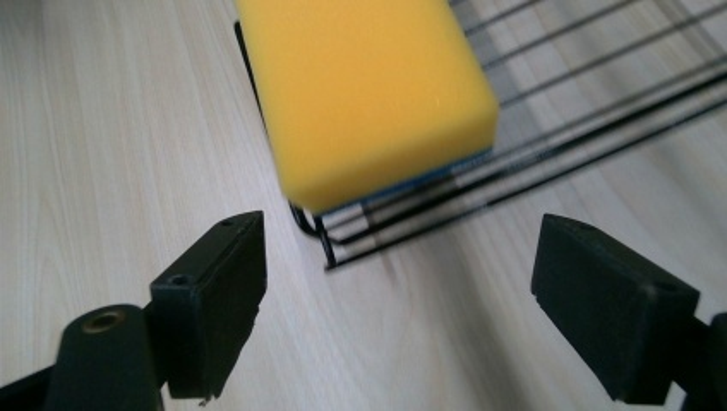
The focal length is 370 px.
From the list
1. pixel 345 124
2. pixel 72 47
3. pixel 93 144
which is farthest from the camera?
pixel 72 47

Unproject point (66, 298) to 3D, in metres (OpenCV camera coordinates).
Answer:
(-0.166, 0.053, 0.207)

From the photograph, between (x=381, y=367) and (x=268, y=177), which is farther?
(x=268, y=177)

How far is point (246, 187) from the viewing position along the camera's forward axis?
196mm

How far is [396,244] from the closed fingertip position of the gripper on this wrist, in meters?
0.058

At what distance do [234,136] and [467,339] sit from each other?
157 mm

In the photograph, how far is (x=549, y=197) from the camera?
0.516ft

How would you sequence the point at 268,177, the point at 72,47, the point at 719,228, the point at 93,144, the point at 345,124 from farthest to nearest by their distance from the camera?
the point at 72,47, the point at 93,144, the point at 268,177, the point at 719,228, the point at 345,124

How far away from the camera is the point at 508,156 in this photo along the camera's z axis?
16.5cm

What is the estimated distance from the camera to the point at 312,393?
0.162 metres

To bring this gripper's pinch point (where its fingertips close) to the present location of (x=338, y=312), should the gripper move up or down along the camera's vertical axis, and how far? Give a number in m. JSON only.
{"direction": "down", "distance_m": 0.042}

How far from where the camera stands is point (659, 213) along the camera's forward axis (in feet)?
0.477

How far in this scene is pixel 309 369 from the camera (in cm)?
16.5

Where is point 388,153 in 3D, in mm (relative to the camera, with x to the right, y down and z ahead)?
(8, -16, 114)

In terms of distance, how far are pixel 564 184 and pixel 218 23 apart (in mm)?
217

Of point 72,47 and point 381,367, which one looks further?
point 72,47

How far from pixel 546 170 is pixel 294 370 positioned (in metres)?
0.142

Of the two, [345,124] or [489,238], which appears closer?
[345,124]

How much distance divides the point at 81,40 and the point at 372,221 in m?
0.251

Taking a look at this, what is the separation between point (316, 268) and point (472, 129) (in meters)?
0.099

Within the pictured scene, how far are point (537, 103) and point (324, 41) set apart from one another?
0.332 ft

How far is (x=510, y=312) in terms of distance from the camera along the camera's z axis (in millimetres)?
151

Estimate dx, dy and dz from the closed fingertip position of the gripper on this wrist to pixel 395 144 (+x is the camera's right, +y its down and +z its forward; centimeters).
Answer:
(0.1, -2.5, 0.1)

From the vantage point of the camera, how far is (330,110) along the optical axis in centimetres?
12.1

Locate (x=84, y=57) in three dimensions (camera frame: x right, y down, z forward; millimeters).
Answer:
(-191, -102, 254)

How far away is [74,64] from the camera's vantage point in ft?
0.835

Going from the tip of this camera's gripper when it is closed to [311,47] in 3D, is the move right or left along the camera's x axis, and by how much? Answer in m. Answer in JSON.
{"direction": "left", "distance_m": 0.027}
